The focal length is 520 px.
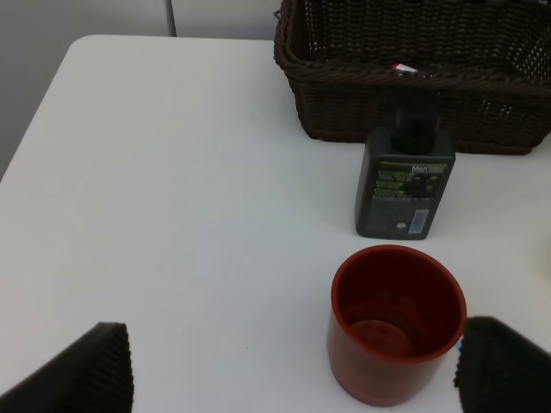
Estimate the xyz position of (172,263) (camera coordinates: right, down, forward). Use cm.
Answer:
(-8.4, 5.0, 43.4)

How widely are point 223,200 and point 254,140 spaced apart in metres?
0.085

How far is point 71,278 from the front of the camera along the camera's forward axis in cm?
42.4

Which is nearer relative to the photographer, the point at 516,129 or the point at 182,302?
the point at 182,302

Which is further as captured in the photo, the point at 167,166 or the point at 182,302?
the point at 167,166

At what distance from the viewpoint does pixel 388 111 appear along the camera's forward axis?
0.476 m

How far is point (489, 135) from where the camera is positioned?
0.498m

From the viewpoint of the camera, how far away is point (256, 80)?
1.966ft

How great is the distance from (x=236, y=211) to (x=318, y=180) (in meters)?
0.087

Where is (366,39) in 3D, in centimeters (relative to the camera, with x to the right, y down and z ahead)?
(10.7, -19.2, 61.4)

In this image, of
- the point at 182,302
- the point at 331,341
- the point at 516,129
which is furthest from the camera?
the point at 516,129

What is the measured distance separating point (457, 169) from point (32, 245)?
1.288 ft

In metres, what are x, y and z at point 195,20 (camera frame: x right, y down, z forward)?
(-0.101, -0.235, 0.675)

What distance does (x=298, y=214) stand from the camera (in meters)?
0.470

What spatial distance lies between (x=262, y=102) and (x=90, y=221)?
0.224m

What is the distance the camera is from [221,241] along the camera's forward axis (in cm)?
44.9

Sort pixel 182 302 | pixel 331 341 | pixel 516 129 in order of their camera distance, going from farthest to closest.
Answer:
pixel 516 129 > pixel 182 302 > pixel 331 341

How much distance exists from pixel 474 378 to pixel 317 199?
37.5 centimetres

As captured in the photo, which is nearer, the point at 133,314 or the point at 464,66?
the point at 133,314

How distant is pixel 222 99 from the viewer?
576mm

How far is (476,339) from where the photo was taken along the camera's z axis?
110 millimetres

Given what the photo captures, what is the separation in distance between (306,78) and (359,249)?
15.3cm

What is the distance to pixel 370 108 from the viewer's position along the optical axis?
0.480 meters
